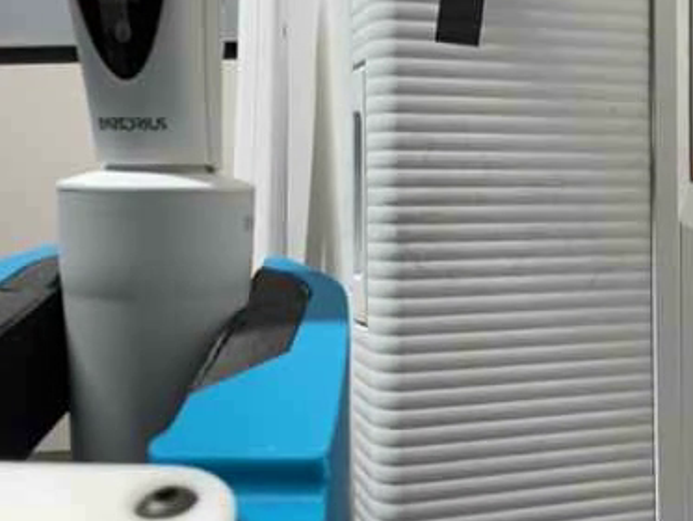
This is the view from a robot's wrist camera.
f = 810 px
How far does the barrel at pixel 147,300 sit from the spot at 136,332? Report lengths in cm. The distance is about 0.5 centimetres.
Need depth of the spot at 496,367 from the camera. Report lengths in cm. Around 33.7 centimetres.
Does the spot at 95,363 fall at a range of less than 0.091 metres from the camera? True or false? false
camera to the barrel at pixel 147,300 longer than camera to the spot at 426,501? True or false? false
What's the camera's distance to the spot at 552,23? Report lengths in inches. Depth: 12.9 inches.
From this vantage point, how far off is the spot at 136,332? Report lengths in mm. Estimated at 112 millimetres.
